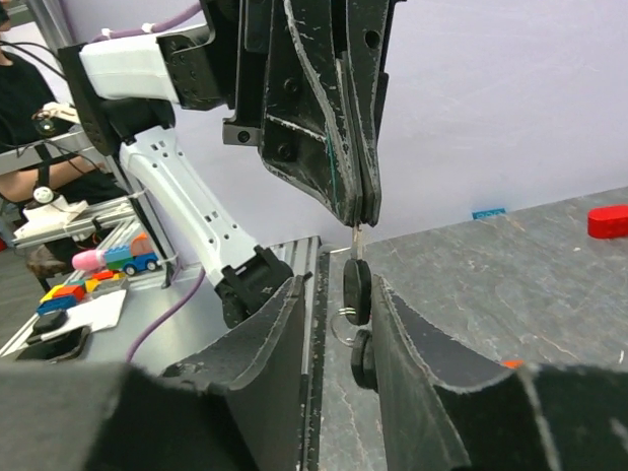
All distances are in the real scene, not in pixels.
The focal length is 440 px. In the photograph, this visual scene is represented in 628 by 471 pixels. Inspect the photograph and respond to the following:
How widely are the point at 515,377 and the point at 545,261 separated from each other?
652 mm

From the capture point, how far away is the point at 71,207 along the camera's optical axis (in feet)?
4.495

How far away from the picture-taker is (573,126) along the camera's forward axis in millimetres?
737

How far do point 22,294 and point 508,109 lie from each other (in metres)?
3.285

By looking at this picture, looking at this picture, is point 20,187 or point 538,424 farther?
point 20,187

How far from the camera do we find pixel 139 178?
531mm

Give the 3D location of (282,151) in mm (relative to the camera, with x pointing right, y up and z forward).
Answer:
(-15, 40, 213)

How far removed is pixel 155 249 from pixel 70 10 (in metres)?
0.418

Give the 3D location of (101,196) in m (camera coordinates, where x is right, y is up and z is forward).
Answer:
(-0.683, 0.126, 1.457)

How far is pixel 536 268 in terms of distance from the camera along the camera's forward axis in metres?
0.594

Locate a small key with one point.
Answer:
[357,240]

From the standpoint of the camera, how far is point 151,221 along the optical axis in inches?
33.12

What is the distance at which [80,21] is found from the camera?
0.699 meters

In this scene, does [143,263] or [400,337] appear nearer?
[400,337]

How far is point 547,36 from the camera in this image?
67.0 cm

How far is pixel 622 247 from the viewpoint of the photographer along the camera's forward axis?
0.580 metres

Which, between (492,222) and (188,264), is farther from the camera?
(188,264)

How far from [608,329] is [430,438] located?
52.9 centimetres
